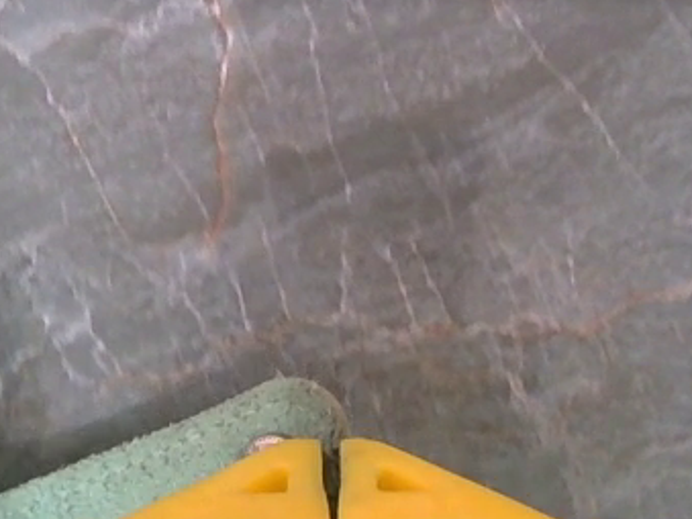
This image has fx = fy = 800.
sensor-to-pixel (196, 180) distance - 11.3 cm
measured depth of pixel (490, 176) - 11.1 cm
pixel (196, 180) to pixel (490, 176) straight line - 4.1 cm
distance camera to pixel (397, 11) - 11.0 cm
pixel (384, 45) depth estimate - 11.0 cm
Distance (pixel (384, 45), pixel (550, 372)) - 5.1 cm
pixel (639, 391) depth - 11.3 cm
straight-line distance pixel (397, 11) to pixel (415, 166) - 2.2 cm
